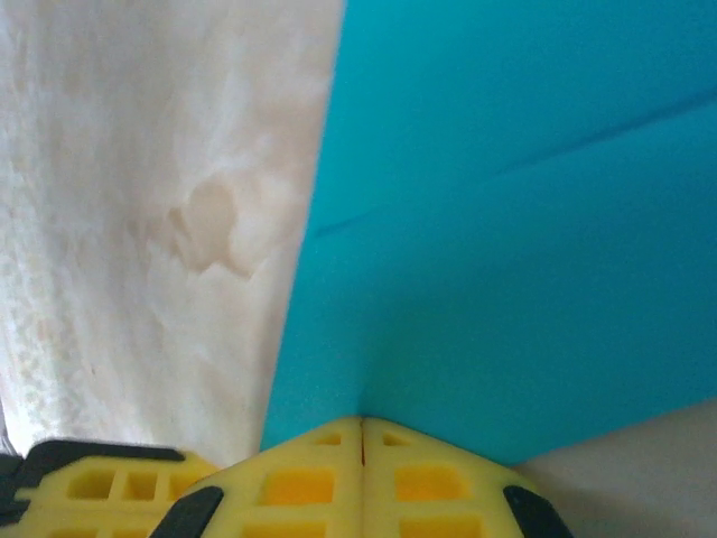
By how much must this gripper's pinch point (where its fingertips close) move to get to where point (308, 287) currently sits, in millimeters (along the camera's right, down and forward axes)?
(-12, -32, 5)

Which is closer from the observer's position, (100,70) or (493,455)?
(493,455)

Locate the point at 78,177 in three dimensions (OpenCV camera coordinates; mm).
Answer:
(-127, -44, 198)

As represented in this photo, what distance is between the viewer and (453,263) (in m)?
0.073

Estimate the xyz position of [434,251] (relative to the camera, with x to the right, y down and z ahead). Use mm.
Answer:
(13, -4, 75)

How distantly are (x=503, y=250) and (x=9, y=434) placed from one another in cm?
65.1

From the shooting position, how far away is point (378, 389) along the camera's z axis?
8.7 cm

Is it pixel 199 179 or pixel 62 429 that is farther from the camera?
pixel 62 429

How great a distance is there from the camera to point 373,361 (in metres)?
0.087

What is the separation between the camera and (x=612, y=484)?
0.063 metres

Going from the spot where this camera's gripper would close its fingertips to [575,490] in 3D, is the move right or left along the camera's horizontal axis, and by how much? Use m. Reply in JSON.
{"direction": "right", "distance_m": 0.032}

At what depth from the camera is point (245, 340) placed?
0.406 ft

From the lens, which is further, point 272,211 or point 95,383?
point 95,383

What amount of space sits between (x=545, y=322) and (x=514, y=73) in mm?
36

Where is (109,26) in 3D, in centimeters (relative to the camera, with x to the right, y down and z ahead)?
(-8.6, -8.6, 15.1)

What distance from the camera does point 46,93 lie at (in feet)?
0.690

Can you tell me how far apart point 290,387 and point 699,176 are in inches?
3.54

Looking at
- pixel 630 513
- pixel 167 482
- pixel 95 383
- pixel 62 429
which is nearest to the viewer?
pixel 630 513

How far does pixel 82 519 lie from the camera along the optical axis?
0.337 ft

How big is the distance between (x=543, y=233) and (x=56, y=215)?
0.253 m

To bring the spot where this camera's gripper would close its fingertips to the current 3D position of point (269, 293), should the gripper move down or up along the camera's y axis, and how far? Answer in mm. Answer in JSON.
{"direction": "up", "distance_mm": 30}

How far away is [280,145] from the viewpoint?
0.100m

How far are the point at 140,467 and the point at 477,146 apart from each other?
4.80 inches

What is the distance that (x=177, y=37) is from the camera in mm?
122

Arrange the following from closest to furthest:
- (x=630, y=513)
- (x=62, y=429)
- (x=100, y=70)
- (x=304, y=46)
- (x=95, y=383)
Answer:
(x=630, y=513) < (x=304, y=46) < (x=100, y=70) < (x=95, y=383) < (x=62, y=429)

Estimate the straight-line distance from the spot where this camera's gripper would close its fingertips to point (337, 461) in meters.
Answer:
0.023
